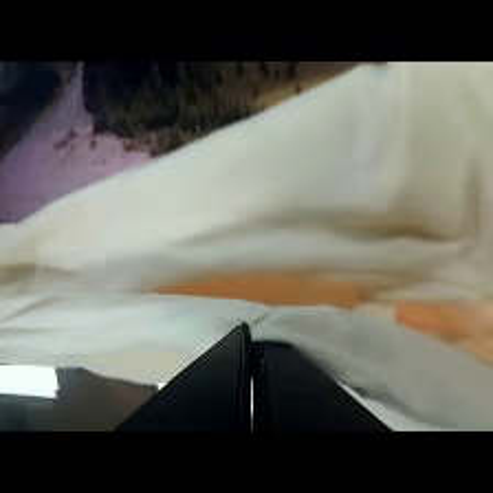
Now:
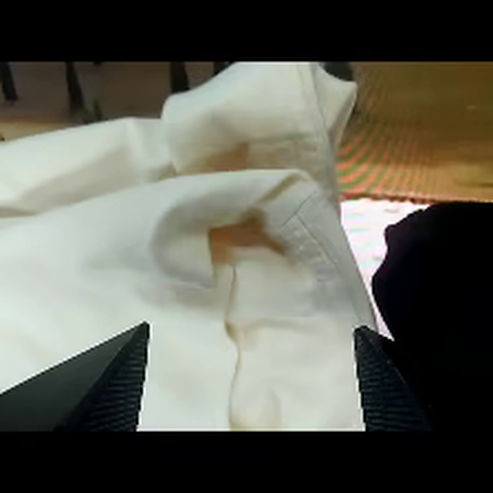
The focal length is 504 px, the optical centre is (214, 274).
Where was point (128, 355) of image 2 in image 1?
on the gripper
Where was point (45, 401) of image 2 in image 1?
on the gripper
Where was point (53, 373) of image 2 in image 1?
on the gripper
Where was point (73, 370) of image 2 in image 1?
on the gripper
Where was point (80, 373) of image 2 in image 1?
on the gripper
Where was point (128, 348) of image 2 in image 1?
on the gripper
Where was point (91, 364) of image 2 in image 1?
on the gripper
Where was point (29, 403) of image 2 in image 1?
on the gripper
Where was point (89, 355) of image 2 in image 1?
on the gripper
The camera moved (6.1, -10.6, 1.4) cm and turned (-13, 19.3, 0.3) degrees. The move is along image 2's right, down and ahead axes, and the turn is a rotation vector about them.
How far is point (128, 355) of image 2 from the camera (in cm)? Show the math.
Match in image 1: it moves with the camera, so can't triangulate
Depth ≈ 14.7 cm
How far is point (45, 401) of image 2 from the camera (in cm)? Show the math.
Match in image 1: it moves with the camera, so can't triangulate
Depth ≈ 11.6 cm
